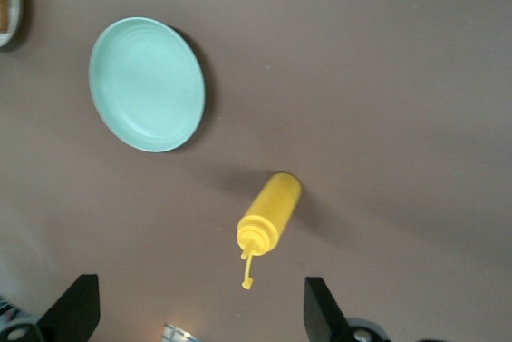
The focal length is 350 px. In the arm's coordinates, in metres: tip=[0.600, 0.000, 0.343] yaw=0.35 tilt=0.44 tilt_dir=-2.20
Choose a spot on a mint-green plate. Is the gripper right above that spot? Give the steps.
Mint-green plate: at (146, 78)
Where the gripper would land: (310, 115)
Offset right in the picture ~ -0.250 m
Offset up in the picture ~ 0.039 m
Picture right, in the arm's axes = (cos(yaw), sin(yaw)) = (cos(0.35), sin(0.35)) = (0.939, 0.343)
Picture up, in the arm's axes = (-sin(yaw), cos(yaw)) = (-0.343, 0.939)
Move = offset right * picture right + offset up * picture up = -0.250 * (0.939, 0.343) + 0.039 * (-0.343, 0.939) = (-0.248, -0.049) m
Target = tip + move = (0.600, 0.000) + (-0.248, -0.049) = (0.352, -0.049) m
Length of the move = sqrt((-0.248)**2 + (-0.049)**2) = 0.253 m
Lined up (within 0.02 m)? 0.253 >= 0.02, so no
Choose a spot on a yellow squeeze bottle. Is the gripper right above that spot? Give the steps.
Yellow squeeze bottle: at (263, 223)
Where the gripper would land: (310, 115)
Offset right in the picture ~ -0.025 m
Offset up in the picture ~ -0.089 m
Picture right, in the arm's axes = (cos(yaw), sin(yaw)) = (cos(0.35), sin(0.35)) = (0.939, 0.343)
Picture up, in the arm's axes = (-sin(yaw), cos(yaw)) = (-0.343, 0.939)
Move = offset right * picture right + offset up * picture up = -0.025 * (0.939, 0.343) + (-0.089) * (-0.343, 0.939) = (0.007, -0.092) m
Target = tip + move = (0.600, 0.000) + (0.007, -0.092) = (0.607, -0.092) m
Length of the move = sqrt(0.007**2 + (-0.092)**2) = 0.092 m
Lined up (within 0.02 m)? 0.092 >= 0.02, so no
